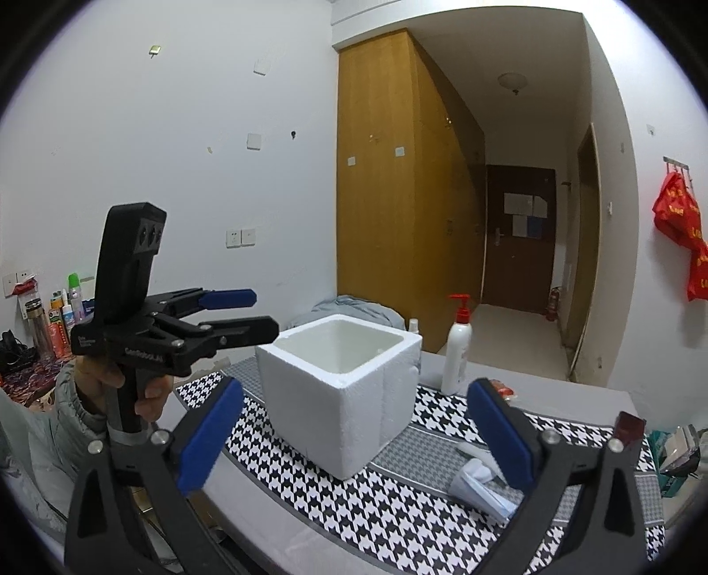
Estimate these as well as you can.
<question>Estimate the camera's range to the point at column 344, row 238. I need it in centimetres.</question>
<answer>Around 183.5 centimetres.</answer>
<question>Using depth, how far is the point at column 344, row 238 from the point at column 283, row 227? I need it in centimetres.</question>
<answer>My estimate is 48.7 centimetres.</answer>
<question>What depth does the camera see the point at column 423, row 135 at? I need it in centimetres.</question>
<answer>Looks like 146.4 centimetres.</answer>
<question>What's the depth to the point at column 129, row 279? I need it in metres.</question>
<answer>Maybe 0.136 metres.</answer>
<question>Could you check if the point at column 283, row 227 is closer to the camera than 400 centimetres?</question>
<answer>Yep.</answer>
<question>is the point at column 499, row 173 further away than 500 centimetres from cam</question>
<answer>Nope.</answer>
